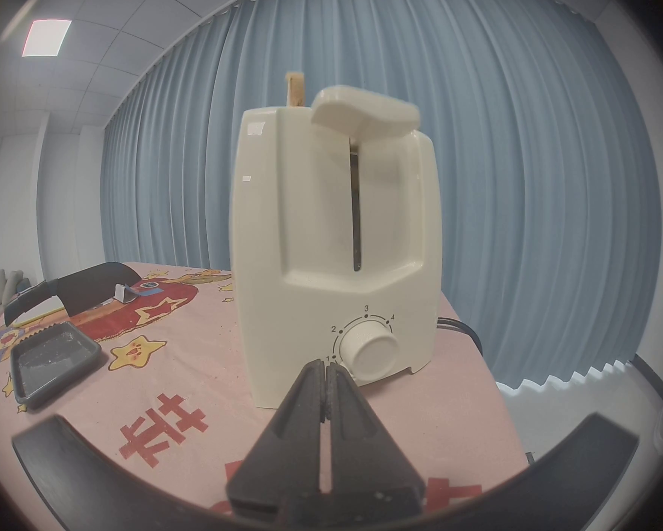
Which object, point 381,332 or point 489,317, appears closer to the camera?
point 381,332

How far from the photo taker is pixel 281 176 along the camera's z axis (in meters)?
0.081

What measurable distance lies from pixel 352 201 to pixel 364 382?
4.00 inches

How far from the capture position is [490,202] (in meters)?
0.632

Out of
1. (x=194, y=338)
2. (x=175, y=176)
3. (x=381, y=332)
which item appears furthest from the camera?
(x=175, y=176)

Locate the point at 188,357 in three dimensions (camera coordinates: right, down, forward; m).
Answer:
(-0.124, 0.080, 0.136)

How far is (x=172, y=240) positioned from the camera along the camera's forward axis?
1.263 metres

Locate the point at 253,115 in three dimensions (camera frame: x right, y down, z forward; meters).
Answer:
(-0.036, -0.070, 0.073)

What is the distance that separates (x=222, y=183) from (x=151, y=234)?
1.001 m

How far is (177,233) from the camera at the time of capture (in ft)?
3.881

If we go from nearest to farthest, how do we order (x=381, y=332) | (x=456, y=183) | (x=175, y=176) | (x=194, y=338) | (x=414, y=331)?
(x=381, y=332)
(x=414, y=331)
(x=194, y=338)
(x=456, y=183)
(x=175, y=176)

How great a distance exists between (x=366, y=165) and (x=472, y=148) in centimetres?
88.3

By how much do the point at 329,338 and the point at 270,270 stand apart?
4.5 centimetres

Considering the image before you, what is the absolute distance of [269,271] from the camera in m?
0.084

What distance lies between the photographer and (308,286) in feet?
0.294

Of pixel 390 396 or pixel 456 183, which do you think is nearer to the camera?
pixel 390 396

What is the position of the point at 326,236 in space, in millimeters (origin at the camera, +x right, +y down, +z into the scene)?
(-2, -14, 92)

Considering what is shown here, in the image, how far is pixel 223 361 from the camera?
5.42 inches

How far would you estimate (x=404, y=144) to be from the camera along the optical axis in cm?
9.6

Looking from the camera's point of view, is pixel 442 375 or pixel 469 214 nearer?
pixel 442 375

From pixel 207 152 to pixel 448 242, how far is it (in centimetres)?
135.3

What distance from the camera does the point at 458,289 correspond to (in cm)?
76.7

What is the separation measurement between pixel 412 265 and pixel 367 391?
86 millimetres
